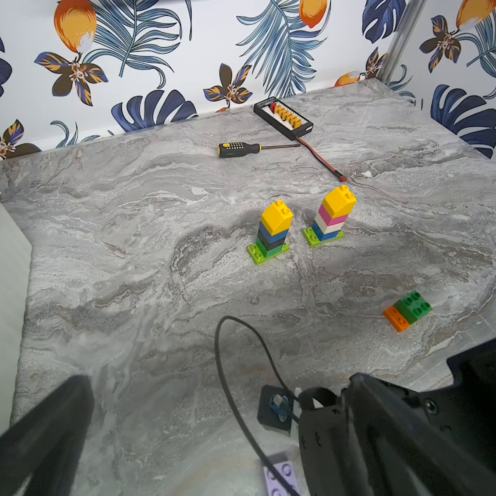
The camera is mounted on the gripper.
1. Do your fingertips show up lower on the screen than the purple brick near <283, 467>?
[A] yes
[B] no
B
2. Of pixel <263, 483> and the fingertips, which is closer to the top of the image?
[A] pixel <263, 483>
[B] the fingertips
B
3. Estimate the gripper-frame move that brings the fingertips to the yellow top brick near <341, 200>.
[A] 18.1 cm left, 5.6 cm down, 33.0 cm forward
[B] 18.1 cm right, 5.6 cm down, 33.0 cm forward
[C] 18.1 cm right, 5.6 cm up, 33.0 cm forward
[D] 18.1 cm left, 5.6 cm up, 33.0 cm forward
B
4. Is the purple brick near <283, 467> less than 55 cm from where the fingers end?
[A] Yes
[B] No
A
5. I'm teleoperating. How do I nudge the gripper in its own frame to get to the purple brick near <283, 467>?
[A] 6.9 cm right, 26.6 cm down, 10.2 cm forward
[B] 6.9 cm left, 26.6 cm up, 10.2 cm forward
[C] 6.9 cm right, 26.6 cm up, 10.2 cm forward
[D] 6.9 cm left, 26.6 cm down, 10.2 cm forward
A
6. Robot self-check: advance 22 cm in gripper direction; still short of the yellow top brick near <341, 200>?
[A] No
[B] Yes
B
